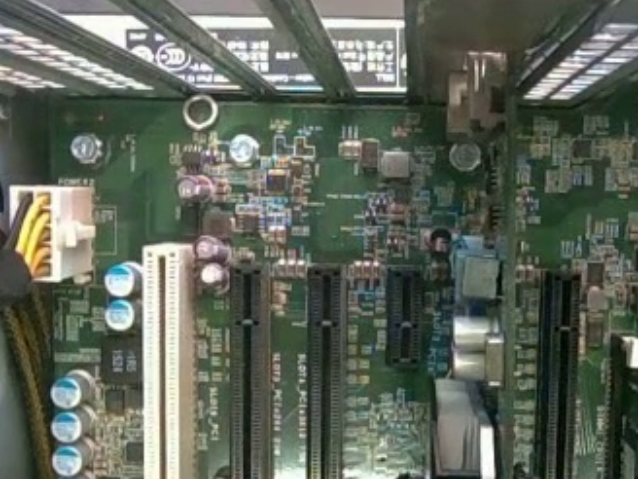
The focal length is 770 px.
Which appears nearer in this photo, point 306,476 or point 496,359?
point 496,359

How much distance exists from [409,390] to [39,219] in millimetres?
101

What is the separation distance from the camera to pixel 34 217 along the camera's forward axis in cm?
18.6

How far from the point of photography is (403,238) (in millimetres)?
202

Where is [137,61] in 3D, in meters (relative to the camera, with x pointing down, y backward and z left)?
(-0.036, -0.164, 0.037)

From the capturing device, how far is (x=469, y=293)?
0.142 m

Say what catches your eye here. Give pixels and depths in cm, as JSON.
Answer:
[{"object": "gpu", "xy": [461, 464], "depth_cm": 12.9}]

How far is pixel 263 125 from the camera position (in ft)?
0.674

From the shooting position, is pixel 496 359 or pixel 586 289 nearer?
pixel 496 359

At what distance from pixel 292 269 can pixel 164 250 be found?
0.033 metres

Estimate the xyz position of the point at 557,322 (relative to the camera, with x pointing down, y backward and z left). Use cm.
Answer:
(2.2, -19.4, -6.2)

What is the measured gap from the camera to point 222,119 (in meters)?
0.206

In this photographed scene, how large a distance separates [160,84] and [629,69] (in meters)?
0.107

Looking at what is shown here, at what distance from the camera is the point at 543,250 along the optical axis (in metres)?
0.198

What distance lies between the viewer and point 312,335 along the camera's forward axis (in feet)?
0.674

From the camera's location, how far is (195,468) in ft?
0.692

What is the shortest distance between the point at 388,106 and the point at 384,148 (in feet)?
0.037

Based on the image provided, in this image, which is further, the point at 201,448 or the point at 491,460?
the point at 201,448
